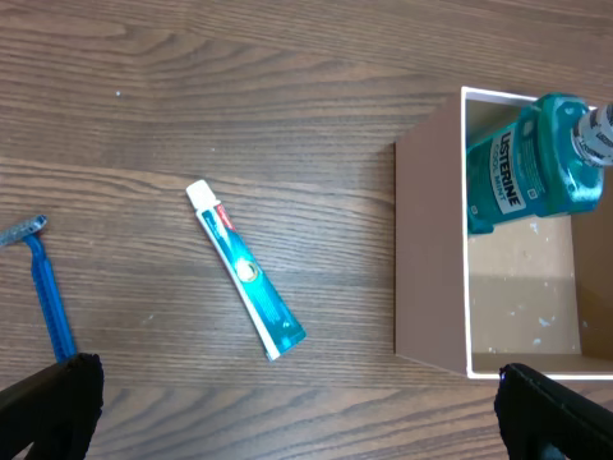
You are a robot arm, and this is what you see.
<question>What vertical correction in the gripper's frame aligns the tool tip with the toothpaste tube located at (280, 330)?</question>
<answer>down 133 millimeters</answer>
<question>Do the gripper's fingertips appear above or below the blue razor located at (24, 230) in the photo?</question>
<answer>below</answer>
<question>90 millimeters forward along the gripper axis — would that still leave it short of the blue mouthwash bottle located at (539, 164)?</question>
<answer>yes</answer>
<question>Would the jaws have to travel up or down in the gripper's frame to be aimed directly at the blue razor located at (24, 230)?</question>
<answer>down</answer>
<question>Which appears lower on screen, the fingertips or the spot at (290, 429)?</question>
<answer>the spot at (290, 429)</answer>
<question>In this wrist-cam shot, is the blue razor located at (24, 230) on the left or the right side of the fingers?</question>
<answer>left</answer>
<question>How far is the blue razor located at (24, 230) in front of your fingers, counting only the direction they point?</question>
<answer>181 millimeters</answer>
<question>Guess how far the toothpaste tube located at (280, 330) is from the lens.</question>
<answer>314 millimeters</answer>
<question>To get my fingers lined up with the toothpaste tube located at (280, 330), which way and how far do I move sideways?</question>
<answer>left 13 millimeters</answer>
